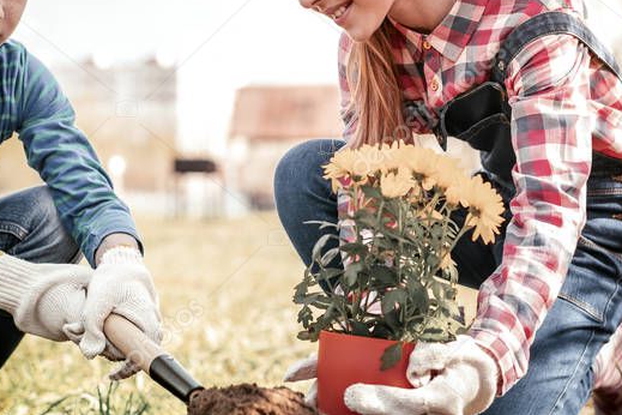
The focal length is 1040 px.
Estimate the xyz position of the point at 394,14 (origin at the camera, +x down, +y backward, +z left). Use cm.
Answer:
(-40, -213, -17)

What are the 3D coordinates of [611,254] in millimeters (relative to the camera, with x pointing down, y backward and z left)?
(98, -2137, -623)

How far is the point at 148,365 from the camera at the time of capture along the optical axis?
1.68m

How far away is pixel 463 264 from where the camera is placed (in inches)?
89.5

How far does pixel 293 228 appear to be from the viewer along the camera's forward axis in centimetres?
232

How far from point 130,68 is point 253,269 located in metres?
6.04

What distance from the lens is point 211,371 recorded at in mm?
3162

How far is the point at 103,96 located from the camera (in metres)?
10.3

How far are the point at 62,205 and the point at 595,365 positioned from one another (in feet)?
3.74

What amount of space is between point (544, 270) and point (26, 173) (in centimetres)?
996

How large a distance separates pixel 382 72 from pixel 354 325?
69 centimetres

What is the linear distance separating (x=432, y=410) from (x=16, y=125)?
109 cm

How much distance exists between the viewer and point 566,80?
1.91 metres

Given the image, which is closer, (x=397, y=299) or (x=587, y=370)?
(x=397, y=299)

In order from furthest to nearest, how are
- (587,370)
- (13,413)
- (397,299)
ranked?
(13,413), (587,370), (397,299)

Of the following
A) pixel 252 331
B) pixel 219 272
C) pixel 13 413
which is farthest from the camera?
pixel 219 272

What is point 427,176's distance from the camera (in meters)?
1.63

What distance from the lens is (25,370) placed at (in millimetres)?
3007

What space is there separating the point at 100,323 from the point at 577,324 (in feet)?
3.12

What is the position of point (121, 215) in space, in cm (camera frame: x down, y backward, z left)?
(1, -208, 37)

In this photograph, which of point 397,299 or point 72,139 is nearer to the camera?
point 397,299

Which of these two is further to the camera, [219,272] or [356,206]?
[219,272]

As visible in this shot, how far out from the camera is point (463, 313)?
1.71 m
